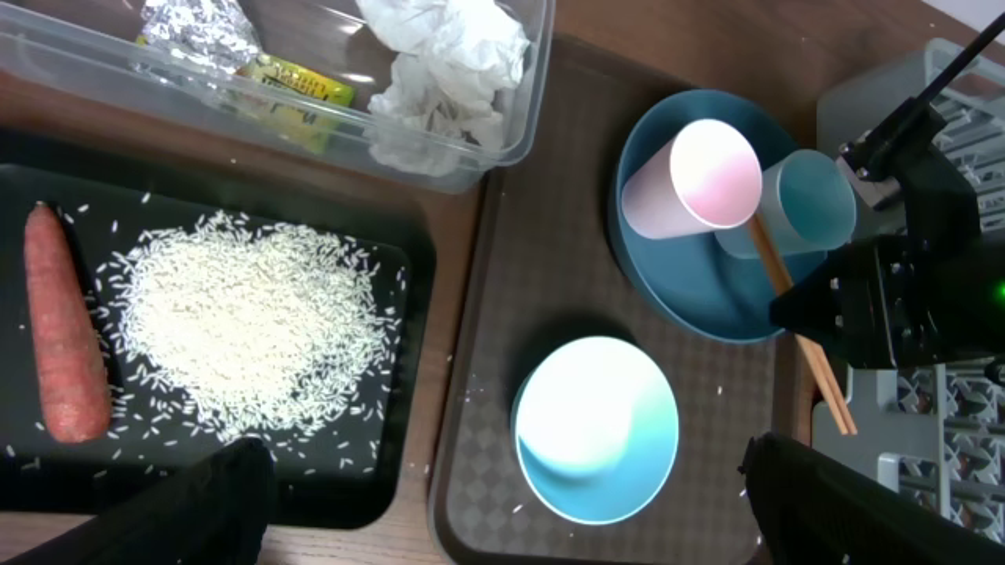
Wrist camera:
Query: Measured from the camera, what are the coordinates of the cup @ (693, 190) along x right, y down, z forward? Please use inches.
Result: (5.3, -2.6, 14.3)
